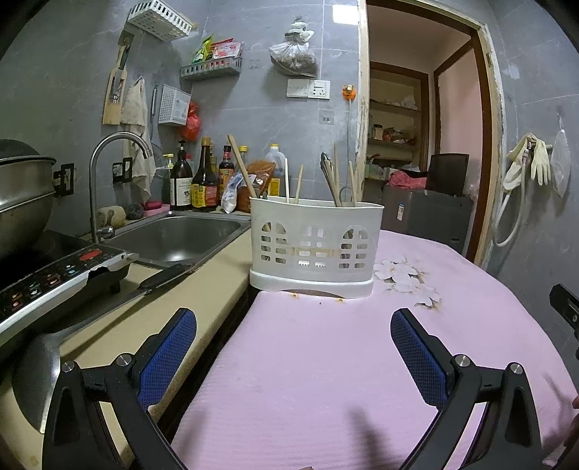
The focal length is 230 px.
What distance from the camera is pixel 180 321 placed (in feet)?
0.294

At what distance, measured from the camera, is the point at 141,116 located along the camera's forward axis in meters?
0.551

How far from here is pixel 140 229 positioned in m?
0.580

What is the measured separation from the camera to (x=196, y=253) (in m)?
0.725

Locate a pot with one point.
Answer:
[15, 194]

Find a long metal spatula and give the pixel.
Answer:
[40,373]

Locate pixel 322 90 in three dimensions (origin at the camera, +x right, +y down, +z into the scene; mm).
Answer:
(130, -572, 781)

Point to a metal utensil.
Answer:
[326,175]

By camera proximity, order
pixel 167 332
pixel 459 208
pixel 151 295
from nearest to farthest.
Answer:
pixel 167 332
pixel 151 295
pixel 459 208

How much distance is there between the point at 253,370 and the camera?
17.4 centimetres

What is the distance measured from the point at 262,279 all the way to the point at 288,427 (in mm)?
222

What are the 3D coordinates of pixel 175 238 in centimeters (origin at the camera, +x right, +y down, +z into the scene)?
(-38.4, 1.0, 71.1)

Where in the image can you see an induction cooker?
[45,280]

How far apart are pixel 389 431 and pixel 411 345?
0.325 ft

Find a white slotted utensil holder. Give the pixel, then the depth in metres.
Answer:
(315, 247), 0.296 metres

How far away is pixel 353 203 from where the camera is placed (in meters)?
0.336

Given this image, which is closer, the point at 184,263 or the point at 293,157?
the point at 184,263

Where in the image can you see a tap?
[93, 185]

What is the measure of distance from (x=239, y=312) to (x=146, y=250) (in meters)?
0.457

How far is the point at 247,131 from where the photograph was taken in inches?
34.52

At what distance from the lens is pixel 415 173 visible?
5.846 feet

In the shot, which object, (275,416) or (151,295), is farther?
(151,295)

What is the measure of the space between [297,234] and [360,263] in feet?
0.316
